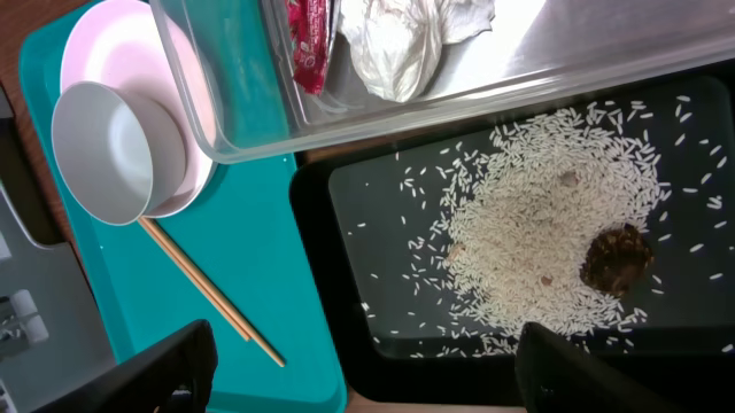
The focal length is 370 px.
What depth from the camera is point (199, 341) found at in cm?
8.6

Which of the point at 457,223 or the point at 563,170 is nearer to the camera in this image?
the point at 563,170

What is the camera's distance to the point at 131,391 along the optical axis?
0.063 metres

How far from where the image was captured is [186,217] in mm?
359

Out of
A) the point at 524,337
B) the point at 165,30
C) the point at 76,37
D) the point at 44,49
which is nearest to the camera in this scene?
the point at 524,337

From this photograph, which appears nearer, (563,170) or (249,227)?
(563,170)

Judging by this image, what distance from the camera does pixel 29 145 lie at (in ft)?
1.397

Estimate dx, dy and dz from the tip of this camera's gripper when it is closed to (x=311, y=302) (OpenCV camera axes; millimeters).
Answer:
(-46, 51, 234)

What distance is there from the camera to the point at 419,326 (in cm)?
29.6

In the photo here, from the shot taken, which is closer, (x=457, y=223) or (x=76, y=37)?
(x=457, y=223)

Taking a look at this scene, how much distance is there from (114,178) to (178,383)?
0.350 metres

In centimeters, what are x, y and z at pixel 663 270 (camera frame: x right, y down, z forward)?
(18.1, 4.0, 22.3)

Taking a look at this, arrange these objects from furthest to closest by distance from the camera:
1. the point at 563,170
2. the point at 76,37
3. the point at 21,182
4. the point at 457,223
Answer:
the point at 21,182 > the point at 76,37 > the point at 457,223 > the point at 563,170

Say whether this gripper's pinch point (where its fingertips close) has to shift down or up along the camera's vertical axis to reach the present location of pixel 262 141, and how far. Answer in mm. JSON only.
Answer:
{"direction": "up", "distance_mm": 73}

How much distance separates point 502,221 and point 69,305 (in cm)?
48.2

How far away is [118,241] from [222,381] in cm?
19.0

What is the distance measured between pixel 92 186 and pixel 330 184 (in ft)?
0.756

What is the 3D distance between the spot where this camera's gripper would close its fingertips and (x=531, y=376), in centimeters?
4.0

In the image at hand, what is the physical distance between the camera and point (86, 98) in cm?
31.4

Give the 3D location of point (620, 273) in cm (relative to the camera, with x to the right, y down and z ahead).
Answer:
(14.6, 3.9, 21.0)

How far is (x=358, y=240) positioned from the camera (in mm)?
296

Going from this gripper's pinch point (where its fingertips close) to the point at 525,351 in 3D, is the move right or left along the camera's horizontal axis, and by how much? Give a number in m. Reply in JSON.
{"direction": "right", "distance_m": 0.039}

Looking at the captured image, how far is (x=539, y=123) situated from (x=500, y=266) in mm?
99

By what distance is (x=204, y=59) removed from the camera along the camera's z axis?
0.204 meters

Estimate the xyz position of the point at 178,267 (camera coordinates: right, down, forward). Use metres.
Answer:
(-0.190, 0.065, 0.379)

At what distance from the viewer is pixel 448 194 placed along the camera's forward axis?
26.0 cm

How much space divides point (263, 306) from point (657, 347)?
0.999 ft
